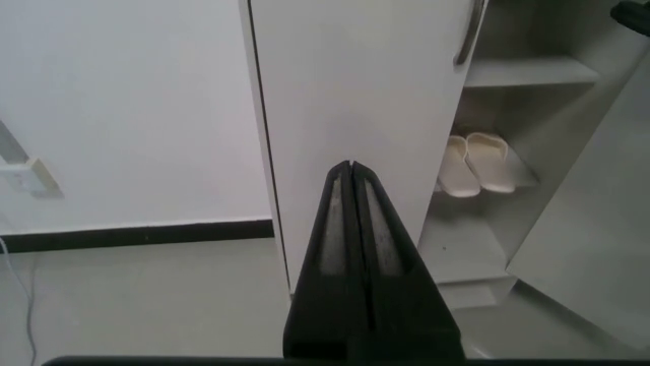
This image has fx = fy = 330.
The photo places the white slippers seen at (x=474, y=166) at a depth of 25 inches.
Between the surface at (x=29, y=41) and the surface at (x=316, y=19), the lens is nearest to the surface at (x=316, y=19).
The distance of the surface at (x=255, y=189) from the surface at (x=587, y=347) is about 34 inches.
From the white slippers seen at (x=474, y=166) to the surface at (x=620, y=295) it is 13 inches.
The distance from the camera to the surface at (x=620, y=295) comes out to 23 inches.
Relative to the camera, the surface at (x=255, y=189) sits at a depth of 33 inches.
